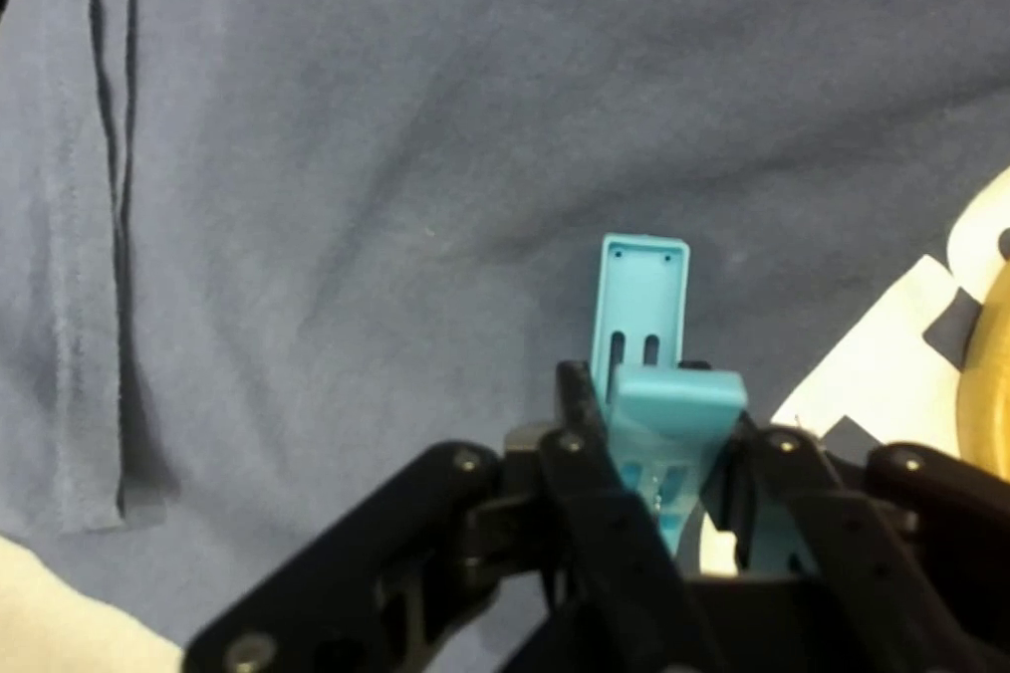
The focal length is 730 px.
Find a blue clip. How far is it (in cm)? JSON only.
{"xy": [671, 407], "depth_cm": 13.7}
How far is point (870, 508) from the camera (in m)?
0.100
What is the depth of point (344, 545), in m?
0.099
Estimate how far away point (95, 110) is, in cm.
19.3
